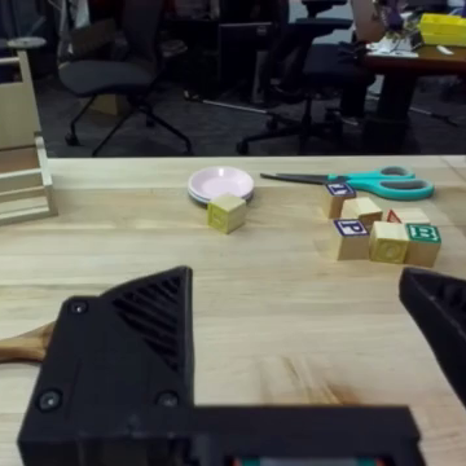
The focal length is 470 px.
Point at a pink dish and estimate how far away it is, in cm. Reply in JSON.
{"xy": [216, 180], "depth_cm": 59.5}
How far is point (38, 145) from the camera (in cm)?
58.2
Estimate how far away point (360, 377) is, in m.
0.36
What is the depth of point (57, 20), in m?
4.05
